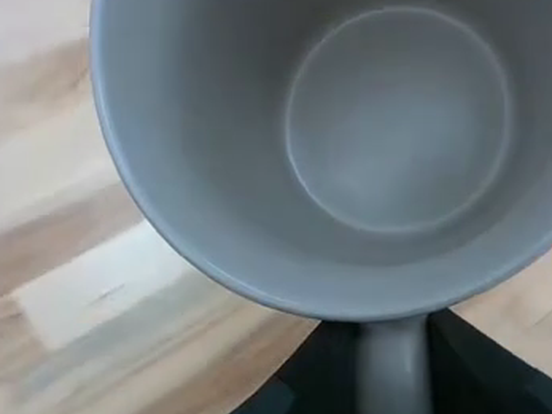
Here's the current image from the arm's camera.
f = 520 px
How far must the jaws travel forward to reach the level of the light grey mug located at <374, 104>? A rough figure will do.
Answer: 0.03 m from the fingertips.
